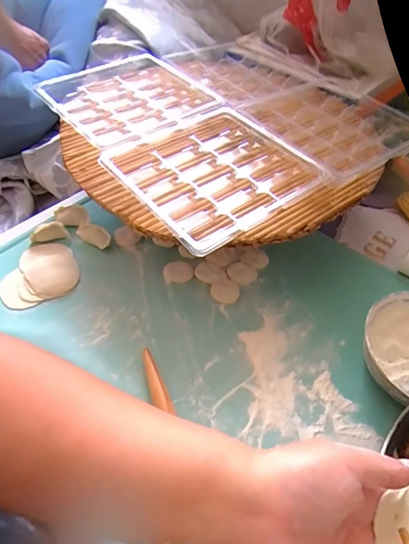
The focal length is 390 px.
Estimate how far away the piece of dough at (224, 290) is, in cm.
52.2
